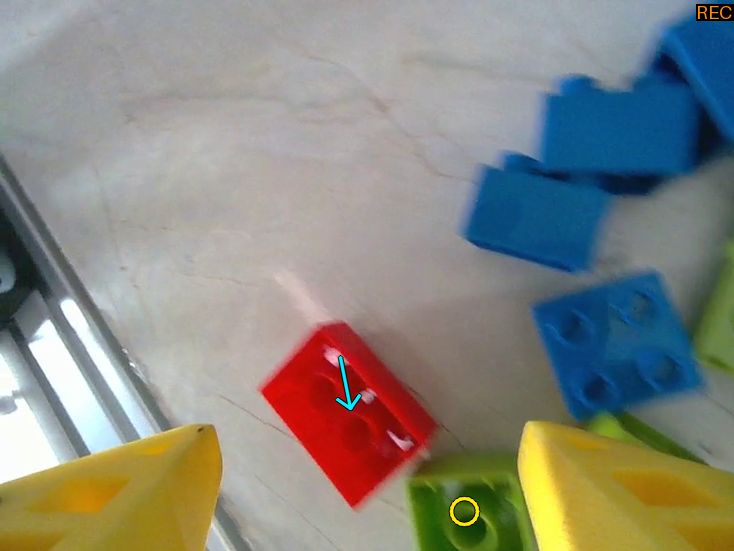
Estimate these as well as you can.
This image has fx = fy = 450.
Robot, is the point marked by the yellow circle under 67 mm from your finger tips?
Yes
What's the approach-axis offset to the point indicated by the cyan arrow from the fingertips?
37 mm
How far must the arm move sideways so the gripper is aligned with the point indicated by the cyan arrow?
Left 5 mm
